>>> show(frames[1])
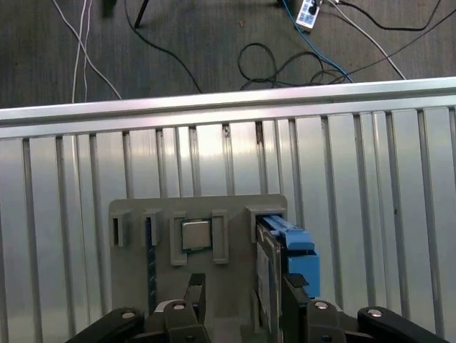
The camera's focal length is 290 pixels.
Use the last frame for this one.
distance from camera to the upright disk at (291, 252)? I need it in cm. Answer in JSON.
{"estimate_cm": 18.2}
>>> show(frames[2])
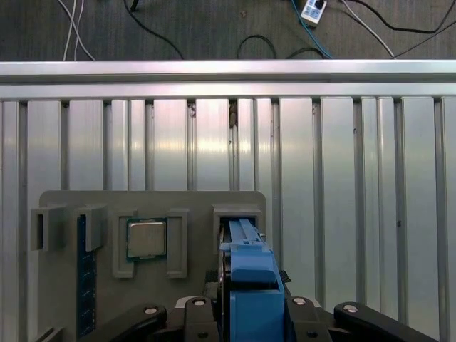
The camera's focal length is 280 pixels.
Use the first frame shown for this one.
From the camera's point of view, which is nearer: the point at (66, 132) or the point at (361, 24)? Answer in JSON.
{"estimate": "point at (66, 132)"}
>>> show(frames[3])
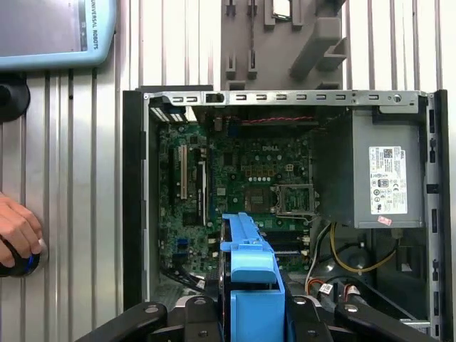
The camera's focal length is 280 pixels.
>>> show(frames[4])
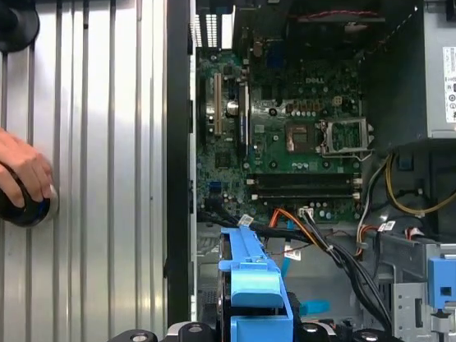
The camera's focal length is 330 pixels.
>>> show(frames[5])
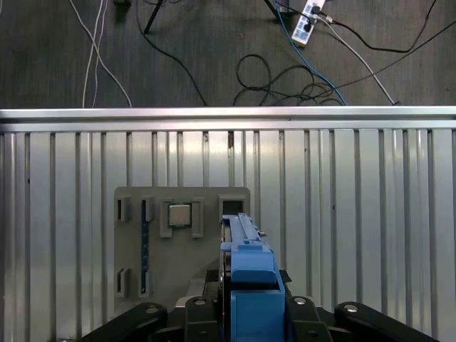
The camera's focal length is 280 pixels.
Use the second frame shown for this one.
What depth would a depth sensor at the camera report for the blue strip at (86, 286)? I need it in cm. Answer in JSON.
{"estimate_cm": 24.0}
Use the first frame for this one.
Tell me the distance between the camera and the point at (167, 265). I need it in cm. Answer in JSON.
{"estimate_cm": 32.7}
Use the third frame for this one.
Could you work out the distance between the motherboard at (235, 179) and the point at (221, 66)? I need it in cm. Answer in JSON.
{"estimate_cm": 19.4}
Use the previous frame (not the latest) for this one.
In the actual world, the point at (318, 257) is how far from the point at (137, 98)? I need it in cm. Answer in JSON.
{"estimate_cm": 34.9}
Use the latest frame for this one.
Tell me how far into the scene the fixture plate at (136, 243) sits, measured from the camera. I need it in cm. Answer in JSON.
{"estimate_cm": 42.8}
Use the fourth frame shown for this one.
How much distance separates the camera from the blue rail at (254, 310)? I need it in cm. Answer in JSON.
{"estimate_cm": 11.3}
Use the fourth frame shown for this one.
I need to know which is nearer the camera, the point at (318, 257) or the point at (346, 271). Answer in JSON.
{"estimate": "point at (346, 271)"}
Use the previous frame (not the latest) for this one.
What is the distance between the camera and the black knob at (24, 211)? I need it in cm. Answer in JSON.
{"estimate_cm": 41.7}
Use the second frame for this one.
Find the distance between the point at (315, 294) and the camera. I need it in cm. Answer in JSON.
{"estimate_cm": 26.8}
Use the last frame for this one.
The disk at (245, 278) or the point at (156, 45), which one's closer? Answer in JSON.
{"estimate": "disk at (245, 278)"}
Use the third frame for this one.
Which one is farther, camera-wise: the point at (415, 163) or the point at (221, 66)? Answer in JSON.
{"estimate": "point at (221, 66)"}
